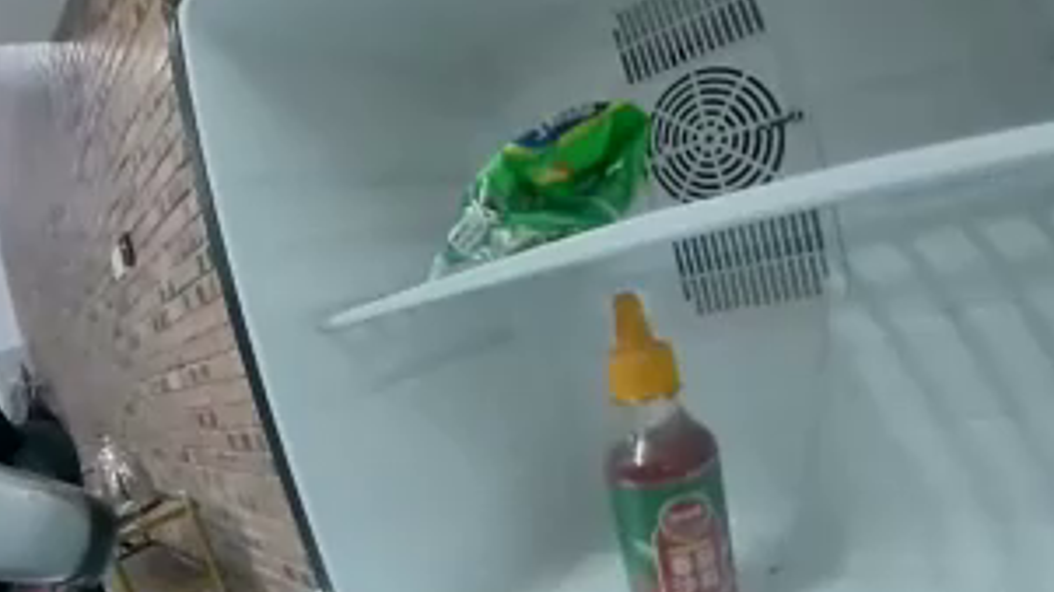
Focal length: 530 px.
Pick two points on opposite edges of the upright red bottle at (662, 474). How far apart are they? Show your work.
Real size ≈ 5.4 cm
Endpoints: (605, 483), (720, 465)
Apparent size = sqrt((720 - 605)^2 + (483 - 465)^2) = 116 px
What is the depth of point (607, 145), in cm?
21.5
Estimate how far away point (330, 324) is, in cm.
28.7
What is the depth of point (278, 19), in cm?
26.4
